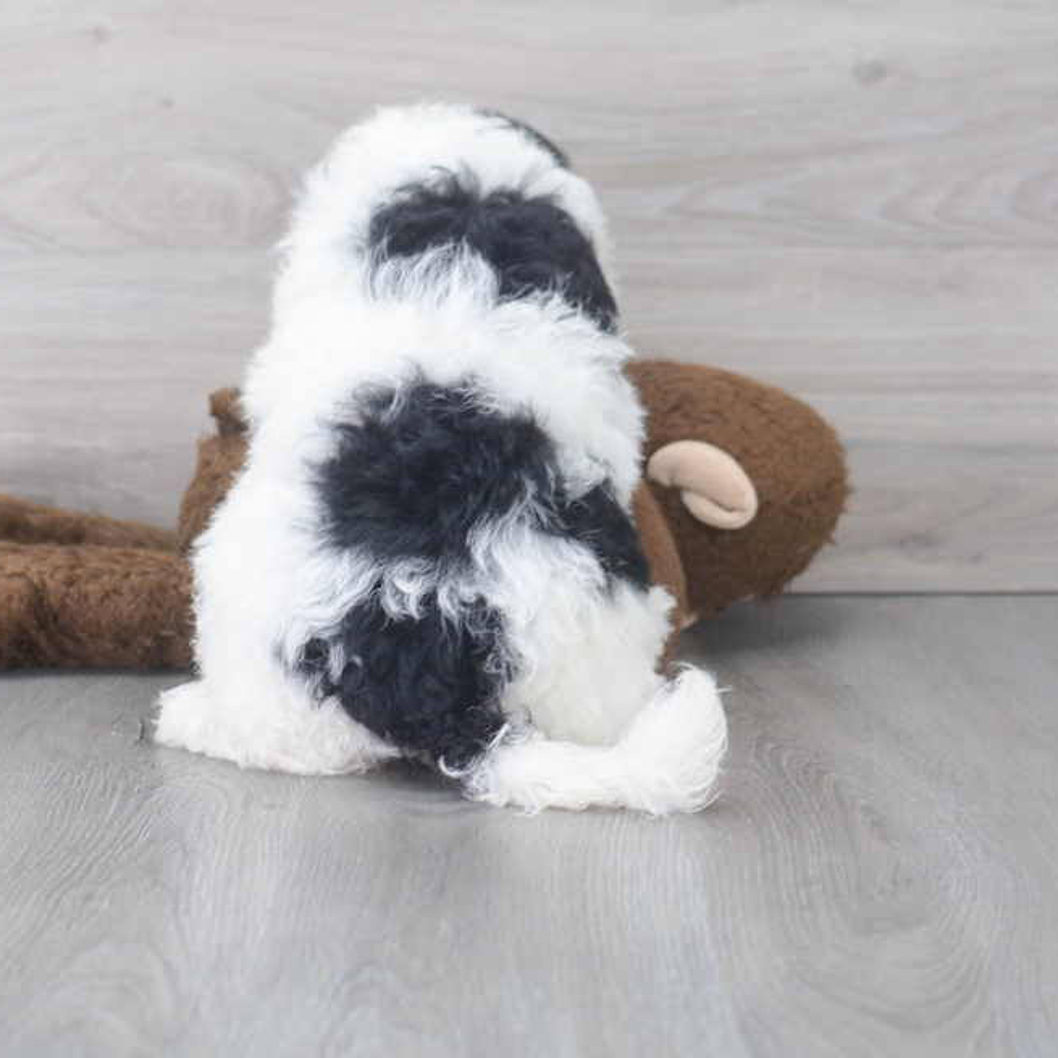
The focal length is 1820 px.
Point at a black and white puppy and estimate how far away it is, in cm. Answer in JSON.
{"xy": [443, 493], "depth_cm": 64.8}
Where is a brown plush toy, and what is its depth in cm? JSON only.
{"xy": [139, 579], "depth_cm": 78.9}
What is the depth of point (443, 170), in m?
0.69
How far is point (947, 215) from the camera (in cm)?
90.5
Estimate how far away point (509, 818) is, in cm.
64.2
